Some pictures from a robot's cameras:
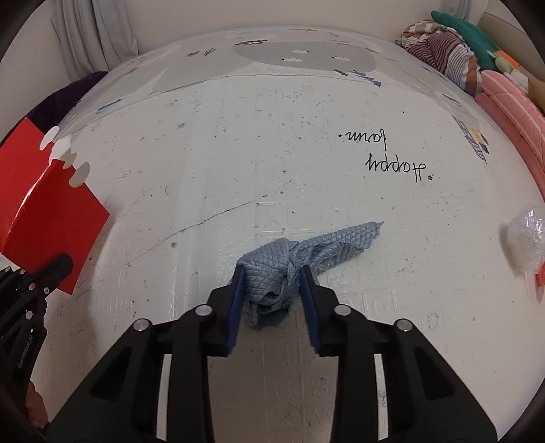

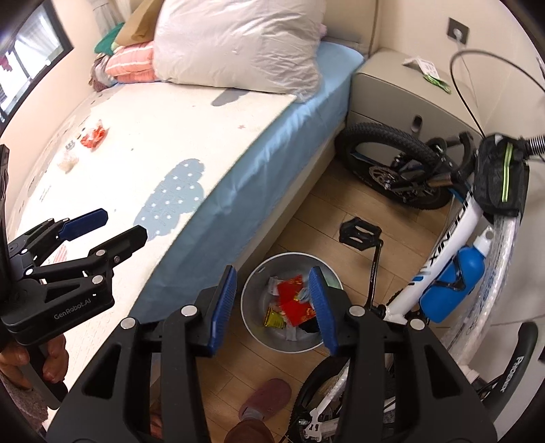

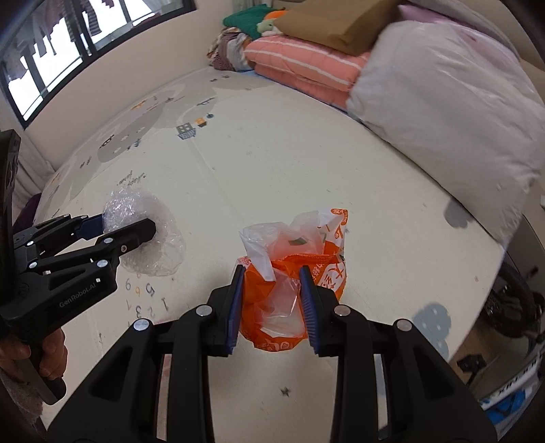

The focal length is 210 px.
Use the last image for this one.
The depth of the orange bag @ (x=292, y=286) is 11 centimetres.
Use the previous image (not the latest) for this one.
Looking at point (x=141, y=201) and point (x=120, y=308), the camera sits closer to point (x=120, y=308).
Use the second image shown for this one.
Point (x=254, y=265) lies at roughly 57 centimetres from the camera.
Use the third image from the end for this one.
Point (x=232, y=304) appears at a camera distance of 8 centimetres.
